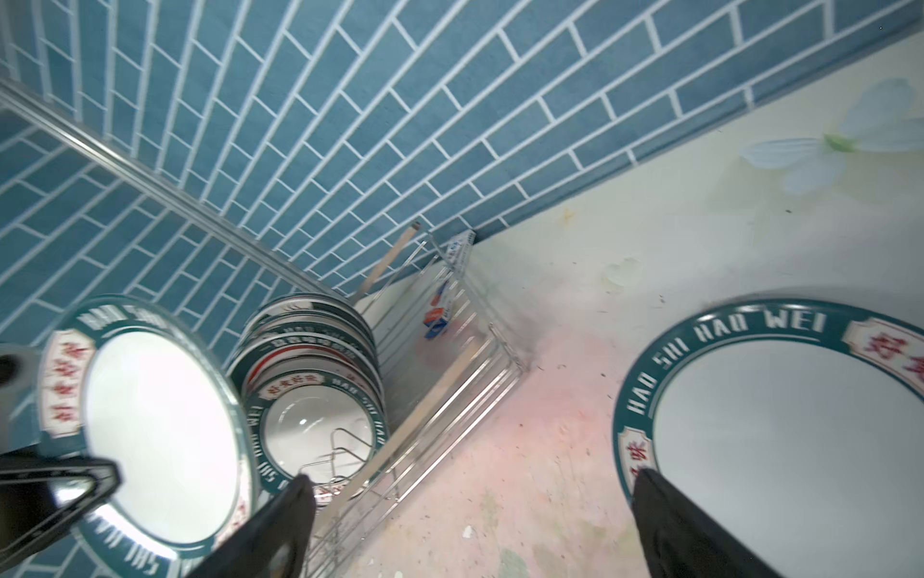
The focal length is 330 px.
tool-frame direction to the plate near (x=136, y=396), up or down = down
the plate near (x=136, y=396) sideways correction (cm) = 20.2 to the left
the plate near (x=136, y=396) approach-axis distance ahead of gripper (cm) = 9.4
